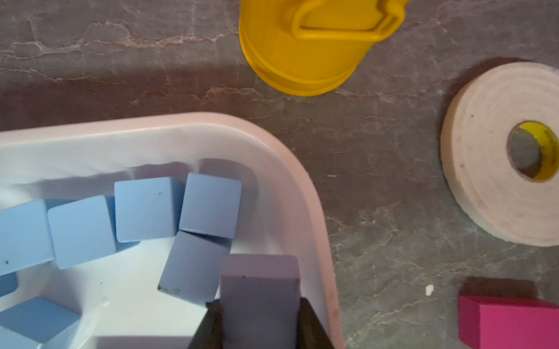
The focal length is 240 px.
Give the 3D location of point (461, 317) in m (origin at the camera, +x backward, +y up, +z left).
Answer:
(-0.171, -0.090, -0.121)

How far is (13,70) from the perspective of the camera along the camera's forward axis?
14.3 cm

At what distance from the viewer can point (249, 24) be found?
5.54 inches

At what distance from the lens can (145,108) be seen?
0.154 metres

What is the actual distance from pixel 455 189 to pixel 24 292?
0.285 meters

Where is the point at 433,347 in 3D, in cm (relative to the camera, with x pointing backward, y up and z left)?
(-16.8, -10.8, -10.2)

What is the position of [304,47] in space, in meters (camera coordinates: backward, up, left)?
(-0.123, 0.059, -0.012)

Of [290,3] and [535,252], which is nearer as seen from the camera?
[290,3]

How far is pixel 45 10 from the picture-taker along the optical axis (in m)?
0.151

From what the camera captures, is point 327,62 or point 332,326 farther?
point 327,62

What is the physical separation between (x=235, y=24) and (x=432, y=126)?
0.160m

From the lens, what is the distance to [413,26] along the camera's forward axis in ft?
0.643

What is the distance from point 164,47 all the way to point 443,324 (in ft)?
0.857

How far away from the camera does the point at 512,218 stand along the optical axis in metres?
0.177

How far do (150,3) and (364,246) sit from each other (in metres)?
0.219

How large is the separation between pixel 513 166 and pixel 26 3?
353 mm

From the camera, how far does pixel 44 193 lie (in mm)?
129

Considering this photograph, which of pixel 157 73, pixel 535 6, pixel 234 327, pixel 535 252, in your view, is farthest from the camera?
pixel 535 6

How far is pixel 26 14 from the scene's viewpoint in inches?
5.85

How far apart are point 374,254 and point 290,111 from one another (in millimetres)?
108

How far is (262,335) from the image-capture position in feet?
0.265

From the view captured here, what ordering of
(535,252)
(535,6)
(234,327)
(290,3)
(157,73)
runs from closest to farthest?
(234,327) < (290,3) < (157,73) < (535,252) < (535,6)

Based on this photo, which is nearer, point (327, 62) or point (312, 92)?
point (327, 62)
